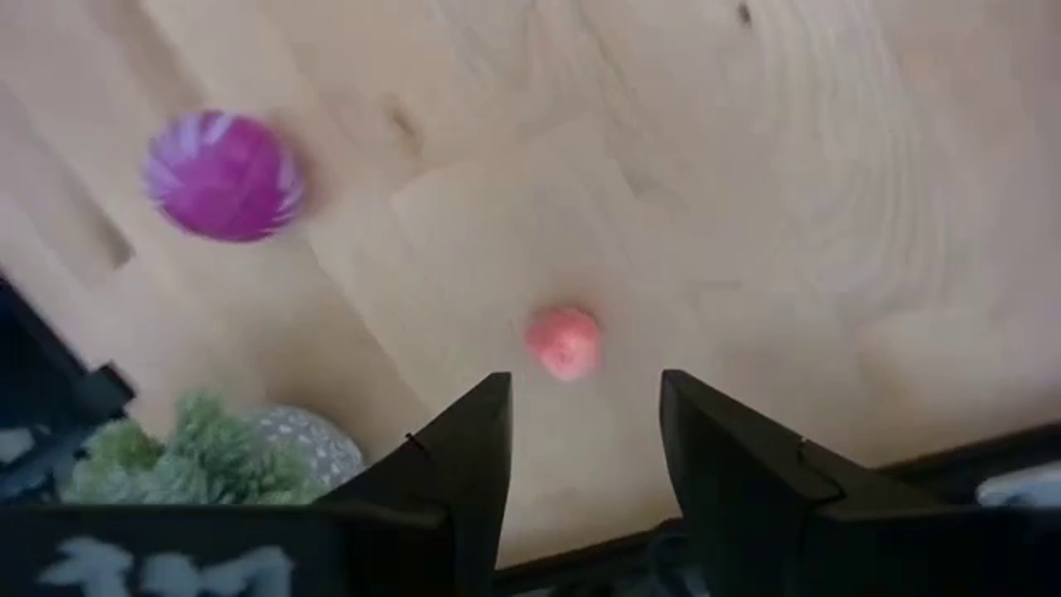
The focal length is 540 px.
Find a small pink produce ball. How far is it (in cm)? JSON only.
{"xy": [226, 184], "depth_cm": 19.6}
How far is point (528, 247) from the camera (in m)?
0.23
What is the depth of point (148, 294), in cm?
28.1
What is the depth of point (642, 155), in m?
0.20
